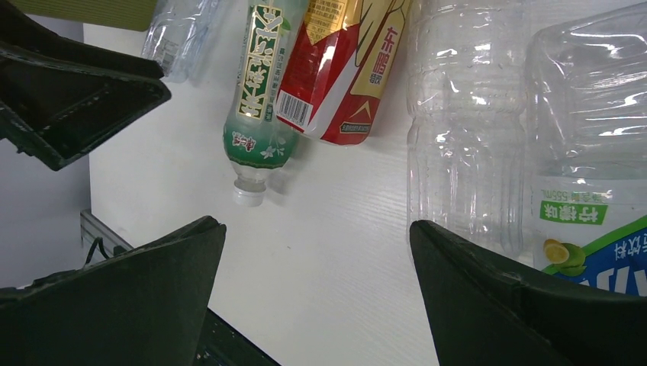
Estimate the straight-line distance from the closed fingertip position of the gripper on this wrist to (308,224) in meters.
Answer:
0.174

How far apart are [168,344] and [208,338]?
42.2cm

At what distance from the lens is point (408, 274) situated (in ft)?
0.858

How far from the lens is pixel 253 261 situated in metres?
0.380

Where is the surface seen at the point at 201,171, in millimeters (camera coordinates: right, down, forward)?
(-154, -13, 425)

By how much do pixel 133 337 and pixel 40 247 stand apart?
2.776 ft

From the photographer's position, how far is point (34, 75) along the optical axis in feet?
0.626

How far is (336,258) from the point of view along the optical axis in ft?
1.001

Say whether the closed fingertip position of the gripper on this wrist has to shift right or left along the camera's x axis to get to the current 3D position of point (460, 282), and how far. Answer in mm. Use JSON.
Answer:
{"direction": "right", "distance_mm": 44}

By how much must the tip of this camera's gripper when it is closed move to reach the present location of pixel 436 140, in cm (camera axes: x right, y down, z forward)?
(6.5, -4.1, 3.0)

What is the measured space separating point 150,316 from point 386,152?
20.9cm

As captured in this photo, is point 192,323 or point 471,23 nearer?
point 192,323

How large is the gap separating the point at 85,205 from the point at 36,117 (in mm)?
660

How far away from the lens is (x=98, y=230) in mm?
680

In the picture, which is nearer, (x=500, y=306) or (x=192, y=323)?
(x=500, y=306)

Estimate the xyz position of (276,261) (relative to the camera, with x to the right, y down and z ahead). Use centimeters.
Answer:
(-4.8, 8.6, 35.6)

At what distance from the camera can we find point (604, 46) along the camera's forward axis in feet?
0.432

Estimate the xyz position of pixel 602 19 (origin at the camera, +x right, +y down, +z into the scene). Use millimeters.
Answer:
(114, -66, 132)

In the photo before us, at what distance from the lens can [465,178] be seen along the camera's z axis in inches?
7.47

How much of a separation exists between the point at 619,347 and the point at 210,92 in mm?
408

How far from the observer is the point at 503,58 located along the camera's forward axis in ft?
0.567

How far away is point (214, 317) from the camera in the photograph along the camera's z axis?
0.448 meters

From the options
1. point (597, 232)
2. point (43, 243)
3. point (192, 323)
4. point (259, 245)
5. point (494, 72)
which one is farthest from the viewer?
point (43, 243)

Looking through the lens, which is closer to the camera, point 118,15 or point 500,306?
point 500,306

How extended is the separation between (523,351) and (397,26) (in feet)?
0.652

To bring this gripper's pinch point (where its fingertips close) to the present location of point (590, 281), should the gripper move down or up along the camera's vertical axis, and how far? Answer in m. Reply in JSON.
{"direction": "down", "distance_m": 0.024}

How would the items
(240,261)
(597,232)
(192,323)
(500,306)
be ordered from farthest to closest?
1. (240,261)
2. (597,232)
3. (192,323)
4. (500,306)
